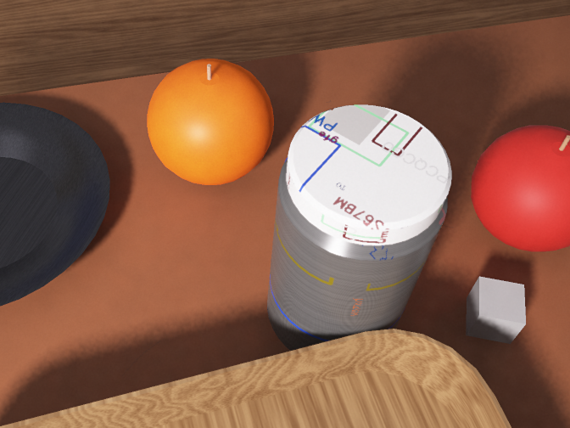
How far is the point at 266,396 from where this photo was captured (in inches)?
13.96

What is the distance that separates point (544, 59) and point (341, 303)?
336 millimetres

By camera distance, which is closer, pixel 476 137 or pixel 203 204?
pixel 203 204

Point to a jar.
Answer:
(354, 222)

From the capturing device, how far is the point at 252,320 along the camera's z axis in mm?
386

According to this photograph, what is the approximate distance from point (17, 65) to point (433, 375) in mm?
1405

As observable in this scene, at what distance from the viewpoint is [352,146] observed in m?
0.287

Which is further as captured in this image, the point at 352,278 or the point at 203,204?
the point at 203,204

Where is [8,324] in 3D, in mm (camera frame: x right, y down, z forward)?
(-158, 63, 373)

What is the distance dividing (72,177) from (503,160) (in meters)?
0.266

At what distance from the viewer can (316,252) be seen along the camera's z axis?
28.4 cm

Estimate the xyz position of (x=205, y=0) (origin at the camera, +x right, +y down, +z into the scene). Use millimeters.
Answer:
(-201, -542, 1681)

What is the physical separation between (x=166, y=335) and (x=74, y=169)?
0.131m

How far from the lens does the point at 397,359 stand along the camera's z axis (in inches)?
13.92

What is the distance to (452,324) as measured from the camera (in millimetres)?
394

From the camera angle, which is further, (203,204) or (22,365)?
(203,204)

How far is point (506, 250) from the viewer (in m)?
0.427

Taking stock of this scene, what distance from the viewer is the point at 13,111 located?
446 mm

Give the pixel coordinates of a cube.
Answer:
(495,310)
